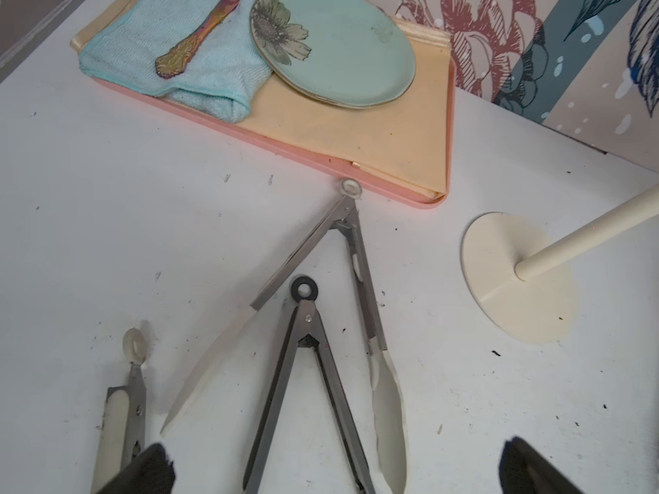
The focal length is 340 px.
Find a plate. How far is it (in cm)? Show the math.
Position in the image: (327, 39)
Edge pixels: (255, 1), (406, 89)
Apparent size = sqrt((406 - 255)**2 + (89 - 1)**2) = 175 px
True size ~ 19.6 cm
Distance = focal length * true size / apparent size = 340 * 19.6 / 175 = 38.1 cm
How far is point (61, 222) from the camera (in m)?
0.26
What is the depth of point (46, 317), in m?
0.23
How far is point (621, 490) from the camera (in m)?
0.29
